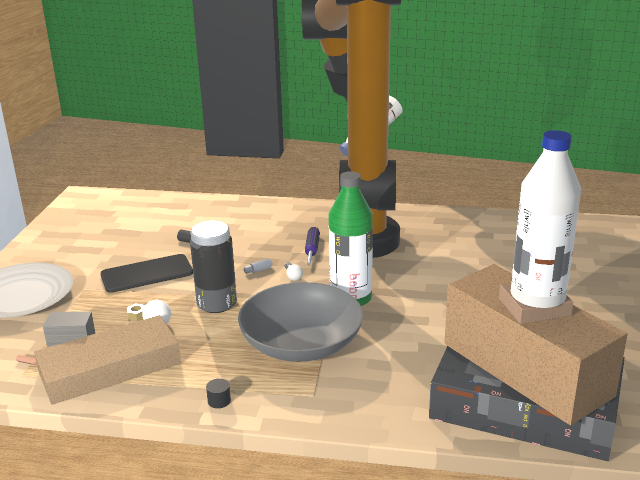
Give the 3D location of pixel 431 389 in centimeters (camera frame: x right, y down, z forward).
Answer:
(14.0, 18.7, 103.3)

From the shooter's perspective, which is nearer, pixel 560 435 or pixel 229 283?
pixel 560 435

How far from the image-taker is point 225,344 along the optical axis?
1.207m

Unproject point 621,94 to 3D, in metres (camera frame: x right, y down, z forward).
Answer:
(1.338, -0.646, 3.659)

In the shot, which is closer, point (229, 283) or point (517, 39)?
point (229, 283)

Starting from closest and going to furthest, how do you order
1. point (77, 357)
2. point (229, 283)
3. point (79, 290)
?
point (77, 357), point (229, 283), point (79, 290)

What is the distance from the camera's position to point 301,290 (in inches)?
49.88

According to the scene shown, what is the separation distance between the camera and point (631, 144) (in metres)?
3.746

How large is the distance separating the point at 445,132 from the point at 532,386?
10.232ft

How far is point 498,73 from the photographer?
3790 millimetres

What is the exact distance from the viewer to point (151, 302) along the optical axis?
1.234 meters

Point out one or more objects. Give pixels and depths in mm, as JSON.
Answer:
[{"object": "bottle", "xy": [351, 240], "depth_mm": 1234}, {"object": "screwdriver", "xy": [312, 243], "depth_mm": 1435}]

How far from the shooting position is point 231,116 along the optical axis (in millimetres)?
3988

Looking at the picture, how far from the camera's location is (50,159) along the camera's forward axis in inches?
161.77

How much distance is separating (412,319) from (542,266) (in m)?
0.351

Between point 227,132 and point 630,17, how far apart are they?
1896 mm

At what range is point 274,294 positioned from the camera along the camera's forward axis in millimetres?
1258

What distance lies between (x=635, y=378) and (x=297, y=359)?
0.460 m
